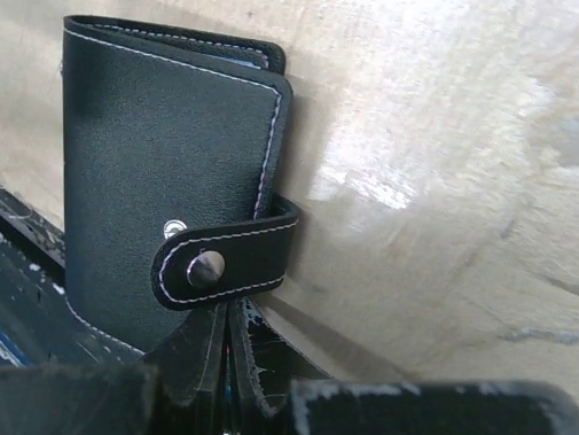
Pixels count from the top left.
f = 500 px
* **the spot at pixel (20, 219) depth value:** 23.3 centimetres.
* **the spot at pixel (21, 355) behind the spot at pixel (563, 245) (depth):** 14.4 centimetres.
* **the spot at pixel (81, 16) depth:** 15.1 centimetres.
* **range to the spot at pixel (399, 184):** 12.5 centimetres.
